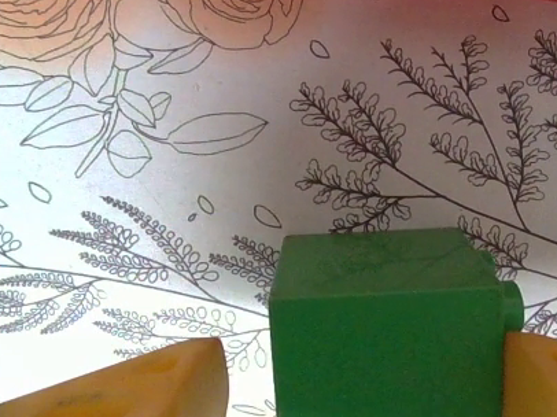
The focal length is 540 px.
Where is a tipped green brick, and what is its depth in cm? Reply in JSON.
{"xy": [388, 343], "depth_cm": 8.9}
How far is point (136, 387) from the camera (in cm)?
7.2
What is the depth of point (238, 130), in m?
0.111
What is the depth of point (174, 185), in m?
0.113
